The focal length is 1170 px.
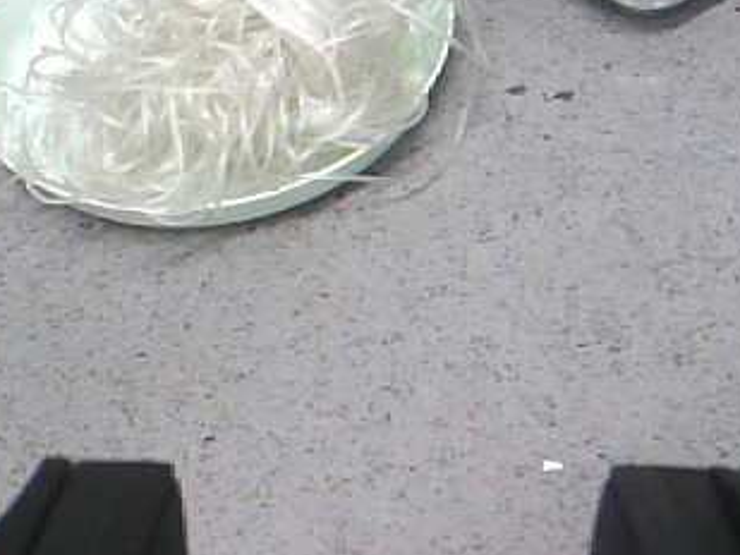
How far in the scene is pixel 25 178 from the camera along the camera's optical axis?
0.400 metres

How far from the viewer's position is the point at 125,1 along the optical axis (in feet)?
1.259

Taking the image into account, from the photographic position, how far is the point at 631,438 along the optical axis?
1.111 feet

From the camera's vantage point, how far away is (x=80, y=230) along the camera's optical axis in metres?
0.412

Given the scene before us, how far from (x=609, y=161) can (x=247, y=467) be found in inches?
6.46

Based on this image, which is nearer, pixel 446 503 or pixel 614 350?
pixel 446 503

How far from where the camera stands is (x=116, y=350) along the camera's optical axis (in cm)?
37.9

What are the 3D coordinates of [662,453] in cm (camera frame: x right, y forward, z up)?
(8.4, 33.5, -5.0)

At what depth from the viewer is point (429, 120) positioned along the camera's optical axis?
1.401ft

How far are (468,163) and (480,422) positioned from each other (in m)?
0.106

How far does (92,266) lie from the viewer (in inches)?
15.81

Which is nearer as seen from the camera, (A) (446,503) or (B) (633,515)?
(B) (633,515)

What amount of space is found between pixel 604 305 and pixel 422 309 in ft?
0.189

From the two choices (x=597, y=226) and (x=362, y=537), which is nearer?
(x=362, y=537)

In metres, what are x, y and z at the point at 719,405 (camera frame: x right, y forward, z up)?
(0.102, 0.343, -0.037)

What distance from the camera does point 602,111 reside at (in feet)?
1.381

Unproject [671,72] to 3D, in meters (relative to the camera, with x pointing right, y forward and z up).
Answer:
(0.111, 0.429, 0.075)

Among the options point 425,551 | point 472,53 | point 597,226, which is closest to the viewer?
point 425,551

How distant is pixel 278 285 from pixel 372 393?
0.176ft

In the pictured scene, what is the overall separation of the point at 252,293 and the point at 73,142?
3.01 inches

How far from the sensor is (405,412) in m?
0.353

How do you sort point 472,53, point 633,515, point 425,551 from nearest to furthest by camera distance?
point 633,515
point 425,551
point 472,53

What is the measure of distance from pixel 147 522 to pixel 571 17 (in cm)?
38.4
